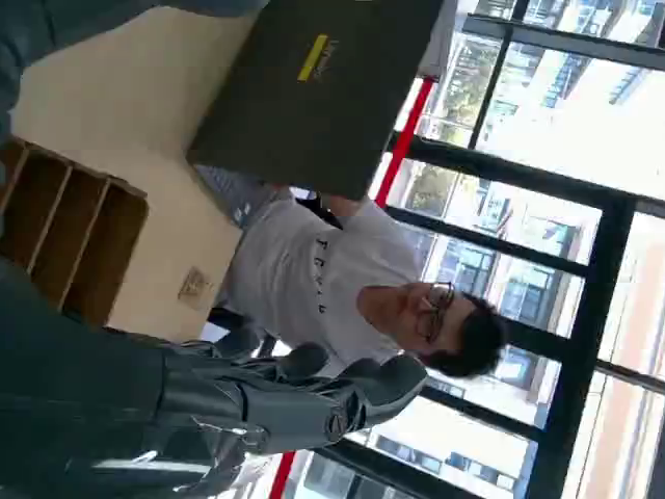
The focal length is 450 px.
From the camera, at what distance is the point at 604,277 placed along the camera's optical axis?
3.28m

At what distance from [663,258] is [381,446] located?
2.46 metres

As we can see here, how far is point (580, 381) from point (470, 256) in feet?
3.81

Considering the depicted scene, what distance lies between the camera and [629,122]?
3.15 metres

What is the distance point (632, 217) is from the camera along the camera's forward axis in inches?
128.10

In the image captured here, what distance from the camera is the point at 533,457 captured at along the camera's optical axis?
328.2cm

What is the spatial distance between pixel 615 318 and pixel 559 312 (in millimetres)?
387

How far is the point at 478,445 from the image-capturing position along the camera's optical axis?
11.073 feet

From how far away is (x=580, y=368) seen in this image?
10.801 ft

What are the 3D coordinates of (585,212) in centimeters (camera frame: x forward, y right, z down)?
(332.4, 181.2, -26.5)

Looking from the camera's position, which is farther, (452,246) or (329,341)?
(452,246)

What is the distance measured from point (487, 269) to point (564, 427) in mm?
1230

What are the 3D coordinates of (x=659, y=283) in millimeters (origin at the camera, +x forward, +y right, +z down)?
(3314, 2322, 241)

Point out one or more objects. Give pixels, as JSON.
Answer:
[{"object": "box", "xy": [73, 222]}]

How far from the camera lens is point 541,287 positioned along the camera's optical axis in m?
3.41

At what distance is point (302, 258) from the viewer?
1.08m

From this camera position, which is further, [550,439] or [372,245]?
[550,439]

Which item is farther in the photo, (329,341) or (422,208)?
(422,208)
